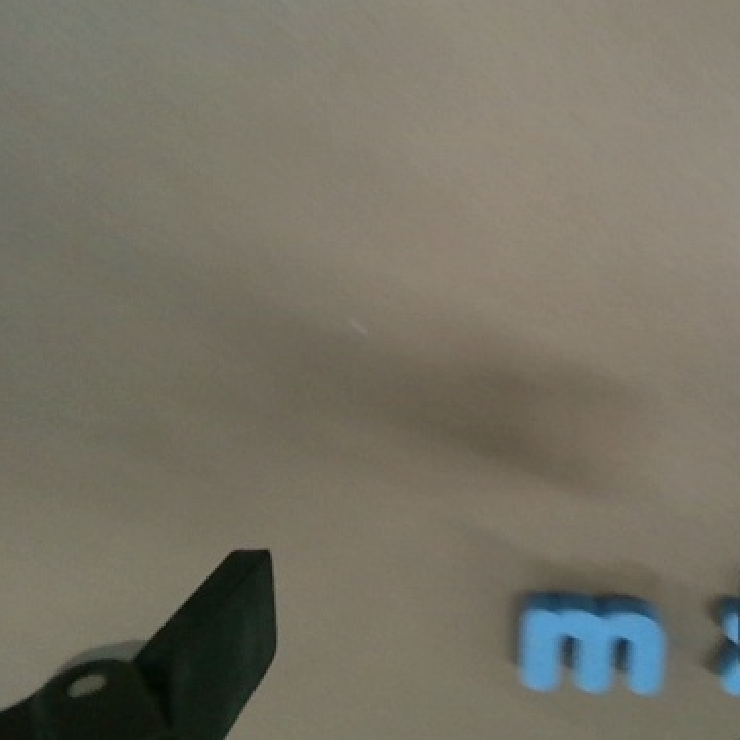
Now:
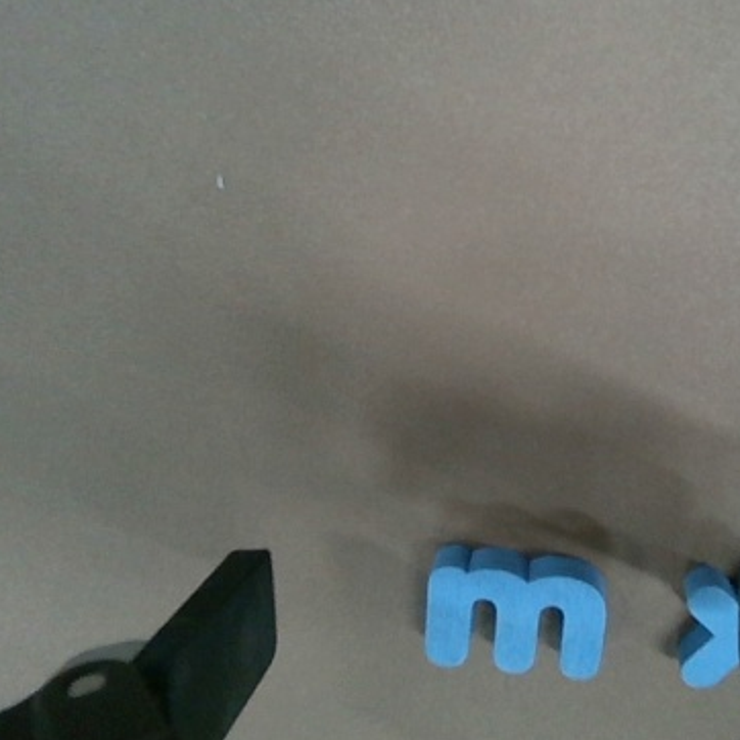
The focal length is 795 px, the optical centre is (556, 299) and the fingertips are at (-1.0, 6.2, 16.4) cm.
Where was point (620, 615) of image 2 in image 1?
[674, 641]
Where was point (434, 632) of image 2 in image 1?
[527, 662]
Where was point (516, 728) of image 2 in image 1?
[596, 739]
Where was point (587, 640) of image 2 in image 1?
[649, 663]
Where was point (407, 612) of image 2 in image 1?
[501, 646]
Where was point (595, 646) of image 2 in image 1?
[656, 668]
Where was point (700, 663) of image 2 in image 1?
[735, 675]
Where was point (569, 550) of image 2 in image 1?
[631, 592]
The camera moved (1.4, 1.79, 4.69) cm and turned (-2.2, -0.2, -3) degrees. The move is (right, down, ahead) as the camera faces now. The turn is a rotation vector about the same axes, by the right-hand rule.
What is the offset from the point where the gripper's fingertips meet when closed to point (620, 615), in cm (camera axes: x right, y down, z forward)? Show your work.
Same point in image 1: (674, 641)
Lens distortion: small
Corrected for the turn = (674, 641) rotated by (2.2, 0.2, 3) degrees = (658, 611)
Disparity in x = 658 - 620 = 38 px
Pixels from centre = 658 - 556 = 102 px
Depth = (focal length * move right - pixels from centre * move ahead) / disparity = (795 * 1.4 - 102 * 4.69) / 38 = (1113 - 478.38) / 38 = 634.62 / 38 = 16.7 cm
Right of the camera = (x - centre x) * depth / focal length = (620 - 556) * 16.7 / 795 = 1.3 cm
Down from the camera = (y - centre y) * depth / focal length = (615 - 299) * 16.7 / 795 = 6.6 cm
From the fingertips = (right, down, depth) - fingertips = (1.3, 6.6, 16.7) - (-1.0, 6.2, 16.4) = (2.3, 0.4, 0.3) cm
If I closed now, would that point be between the fingertips? maybe
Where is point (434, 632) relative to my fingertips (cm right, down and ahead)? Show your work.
Same point in image 1: (527, 662)
Lens distortion: small
Corrected for the turn = (527, 662) rotated by (2.2, 0.2, 3) degrees = (512, 624)
Disparity in x = 512 - 434 = 78 px
Pixels from centre = 512 - 556 = -44 px
Depth = (focal length * move right - pixels from centre * move ahead) / disparity = (795 * 1.4 - (-44) * 4.69) / 78 = (1113 - (-206.36)) / 78 = 1319.36 / 78 = 16.9 cm
Right of the camera = (x - centre x) * depth / focal length = (434 - 556) * 16.9 / 795 = -2.6 cm
Down from the camera = (y - centre y) * depth / focal length = (632 - 299) * 16.9 / 795 = 7.1 cm
From the fingertips = (right, down, depth) - fingertips = (-2.6, 7.1, 16.9) - (-1.0, 6.2, 16.4) = (-1.6, 0.9, 0.5) cm
If I closed now, would that point be between the fingertips? yes
